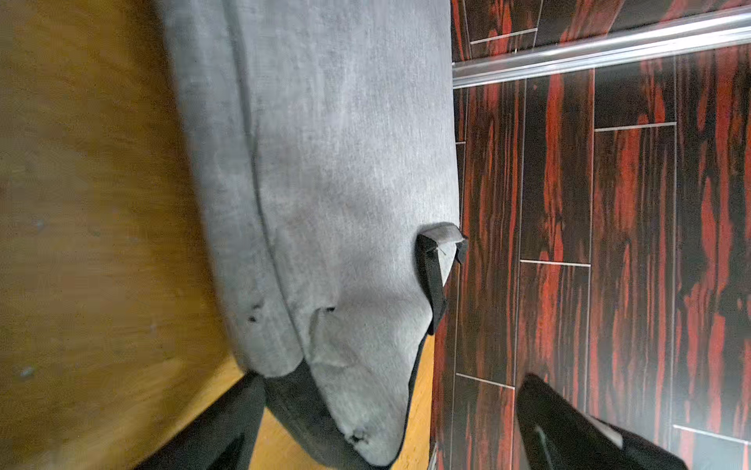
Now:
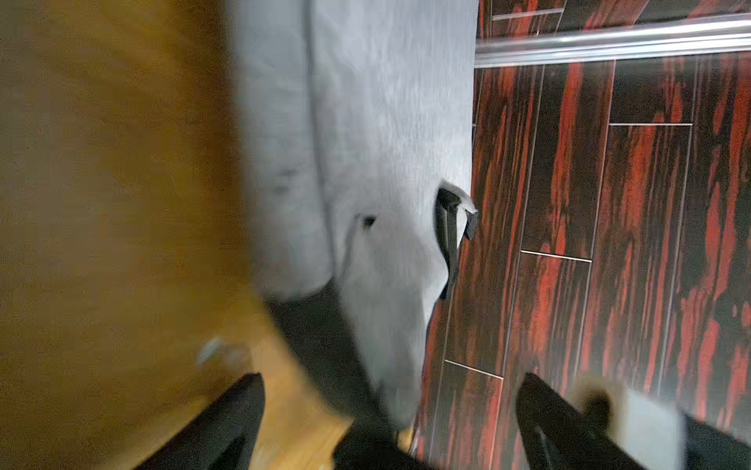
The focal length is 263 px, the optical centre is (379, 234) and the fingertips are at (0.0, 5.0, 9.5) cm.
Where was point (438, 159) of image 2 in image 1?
[412, 213]
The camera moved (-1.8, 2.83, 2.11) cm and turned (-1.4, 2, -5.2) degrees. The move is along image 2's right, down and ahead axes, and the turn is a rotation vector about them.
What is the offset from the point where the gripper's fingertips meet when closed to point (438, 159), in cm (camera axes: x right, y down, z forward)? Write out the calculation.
In image 1: (412, 213)
Lens distortion: small
Without the rotation = (412, 213) rotated by (1.4, -2, 5.2) degrees = (405, 209)
Parallax in y = 209 - 159 = 50 px
Pixels from centre = 209 - 234 = -25 px
Depth = (focal length × move down - pixels from centre × move ahead) / parallax = (263 × 2.83 - (-25) × 2.11) / 50 = (744.29 - (-52.75)) / 50 = 797.04 / 50 = 15.9 cm
Right of the camera ≈ 3.6 cm
Down from the camera ≈ -4.2 cm
Offset = (right, down, depth) - fingertips = (3.6, -4.2, 15.9) - (0.0, 5.0, 9.5) = (3.6, -9.2, 6.4) cm
Would closing now pinch that exact spot? no
